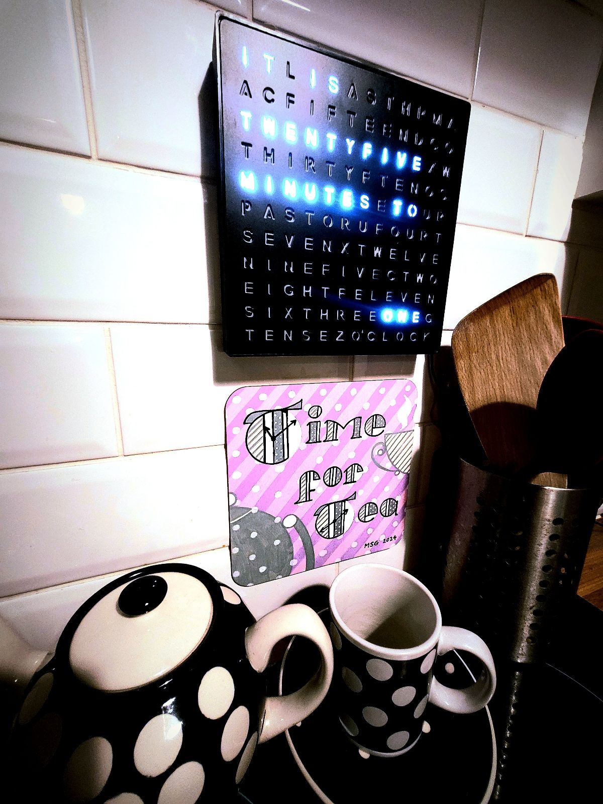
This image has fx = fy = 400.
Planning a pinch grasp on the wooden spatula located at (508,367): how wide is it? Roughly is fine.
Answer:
roughly 67 millimetres
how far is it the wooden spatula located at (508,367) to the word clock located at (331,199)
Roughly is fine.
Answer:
roughly 177 millimetres
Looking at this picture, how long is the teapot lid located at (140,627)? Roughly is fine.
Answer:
roughly 79 millimetres
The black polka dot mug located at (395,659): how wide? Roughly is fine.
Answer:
roughly 89 millimetres
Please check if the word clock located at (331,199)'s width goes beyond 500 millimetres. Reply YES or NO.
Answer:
NO
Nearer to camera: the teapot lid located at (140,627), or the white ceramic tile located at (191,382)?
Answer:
the teapot lid
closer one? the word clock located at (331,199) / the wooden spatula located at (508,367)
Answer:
the word clock
